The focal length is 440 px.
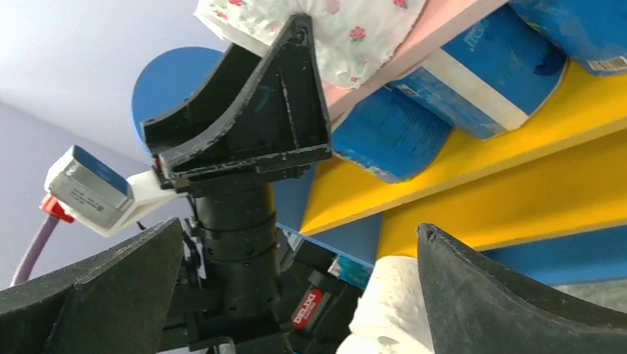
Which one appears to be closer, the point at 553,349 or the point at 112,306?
the point at 553,349

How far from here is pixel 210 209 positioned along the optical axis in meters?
0.288

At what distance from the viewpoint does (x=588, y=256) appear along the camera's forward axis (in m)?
0.517

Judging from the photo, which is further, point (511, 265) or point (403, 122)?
point (511, 265)

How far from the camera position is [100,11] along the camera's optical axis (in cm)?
63.7

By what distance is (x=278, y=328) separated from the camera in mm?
325

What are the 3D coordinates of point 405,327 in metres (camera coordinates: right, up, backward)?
(0.109, -0.180, -0.518)

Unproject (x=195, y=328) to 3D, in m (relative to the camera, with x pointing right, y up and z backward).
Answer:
(-0.085, -0.109, -0.313)

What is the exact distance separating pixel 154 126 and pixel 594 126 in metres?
0.303

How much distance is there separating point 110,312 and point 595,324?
0.095m

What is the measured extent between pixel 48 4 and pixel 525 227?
0.712m

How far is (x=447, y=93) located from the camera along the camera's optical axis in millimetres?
319

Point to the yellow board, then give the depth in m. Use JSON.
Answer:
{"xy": [582, 133], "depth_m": 0.292}

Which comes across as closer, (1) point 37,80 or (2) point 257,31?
(2) point 257,31

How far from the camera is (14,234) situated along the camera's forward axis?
81.4 cm

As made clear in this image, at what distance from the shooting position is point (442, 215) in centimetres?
56.6

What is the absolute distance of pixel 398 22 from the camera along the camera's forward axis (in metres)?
0.265

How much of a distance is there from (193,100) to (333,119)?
10.7 cm
